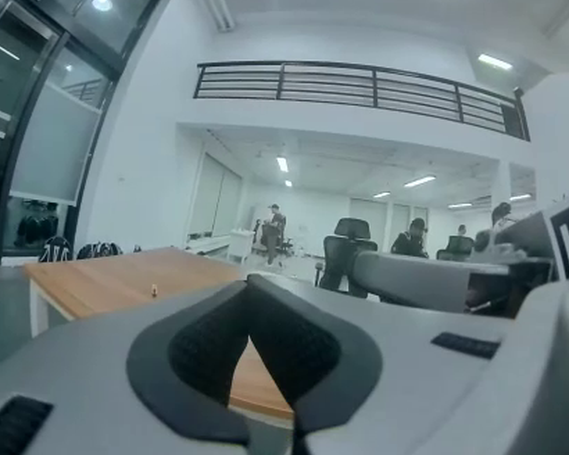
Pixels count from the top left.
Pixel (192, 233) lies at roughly 453.3 centimeters from the camera.
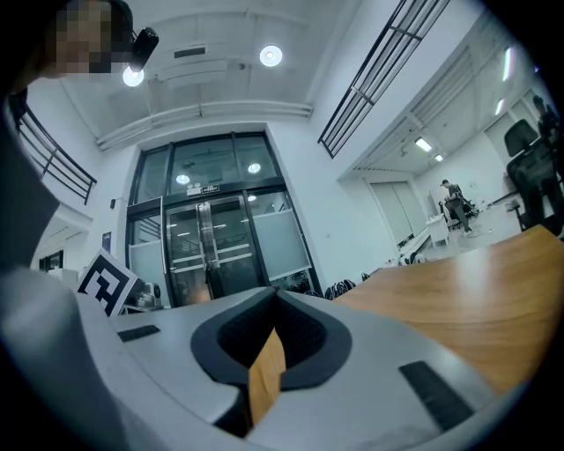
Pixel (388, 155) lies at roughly 259.8 centimeters from the camera.
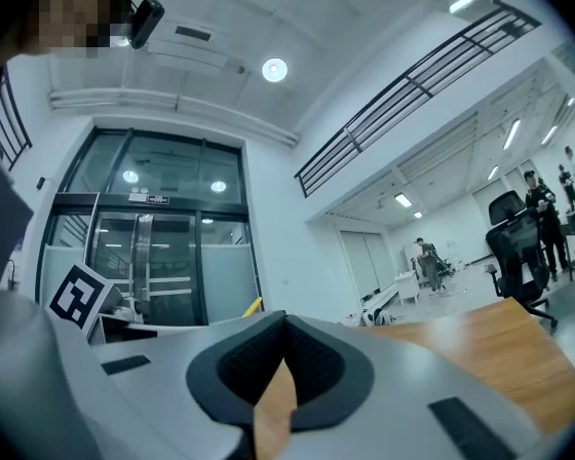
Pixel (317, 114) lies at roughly 328.1 centimeters from the camera.
